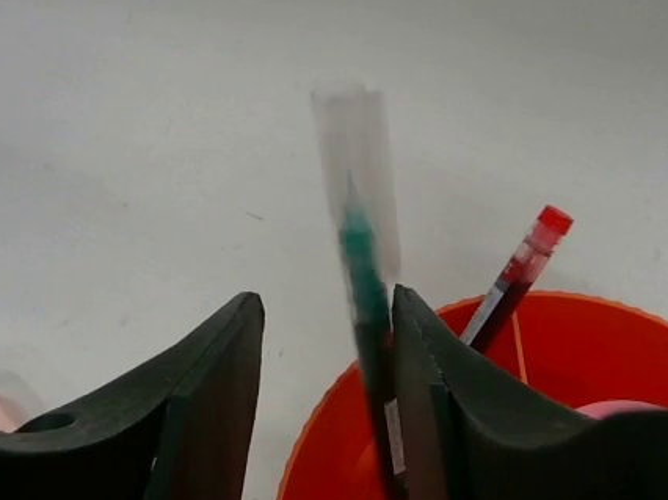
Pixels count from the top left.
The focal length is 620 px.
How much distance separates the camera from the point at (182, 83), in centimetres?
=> 40.3 centimetres
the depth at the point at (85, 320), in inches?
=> 12.8 inches
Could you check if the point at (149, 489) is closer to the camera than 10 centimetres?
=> Yes
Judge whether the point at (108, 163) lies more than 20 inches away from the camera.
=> No
